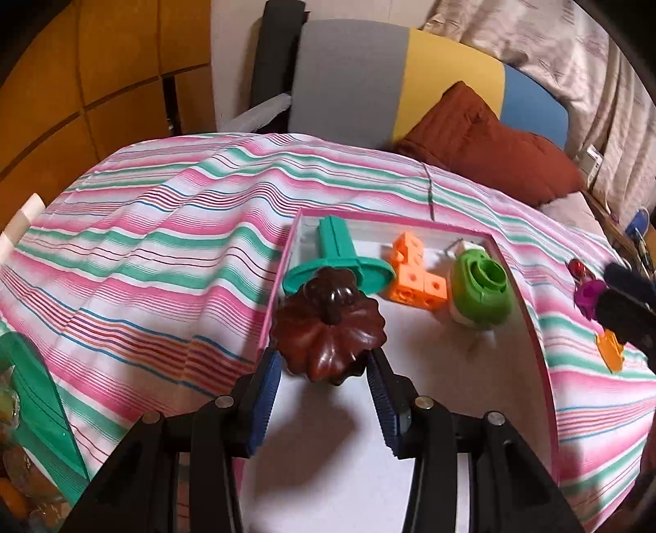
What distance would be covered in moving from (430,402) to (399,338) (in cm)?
9.0

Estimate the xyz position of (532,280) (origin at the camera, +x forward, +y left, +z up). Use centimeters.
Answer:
(22.1, -24.7, 0.8)

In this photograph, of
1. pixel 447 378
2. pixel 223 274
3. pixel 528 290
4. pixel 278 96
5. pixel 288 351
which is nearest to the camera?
pixel 288 351

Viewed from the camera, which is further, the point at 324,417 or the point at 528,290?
the point at 528,290

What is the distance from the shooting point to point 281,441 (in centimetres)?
12.0

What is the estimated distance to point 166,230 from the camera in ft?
0.715

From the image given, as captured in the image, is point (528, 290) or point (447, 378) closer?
point (447, 378)

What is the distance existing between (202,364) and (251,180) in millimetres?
222

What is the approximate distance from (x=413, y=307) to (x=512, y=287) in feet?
0.295

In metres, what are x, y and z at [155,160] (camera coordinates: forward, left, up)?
(0.337, 0.300, 0.226)

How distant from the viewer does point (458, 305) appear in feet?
0.514

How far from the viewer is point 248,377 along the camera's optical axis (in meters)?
0.095

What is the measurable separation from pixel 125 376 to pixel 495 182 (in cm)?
62.2

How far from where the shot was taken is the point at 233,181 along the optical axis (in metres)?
0.276

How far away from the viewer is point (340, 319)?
0.124 meters

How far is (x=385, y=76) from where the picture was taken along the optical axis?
1.962 ft

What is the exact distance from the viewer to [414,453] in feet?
0.208

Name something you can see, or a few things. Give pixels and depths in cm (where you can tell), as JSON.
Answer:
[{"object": "chair", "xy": [369, 82], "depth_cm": 62.6}, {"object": "pink-edged white tray", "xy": [525, 322], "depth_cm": 14.3}, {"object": "green container", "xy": [37, 394]}]
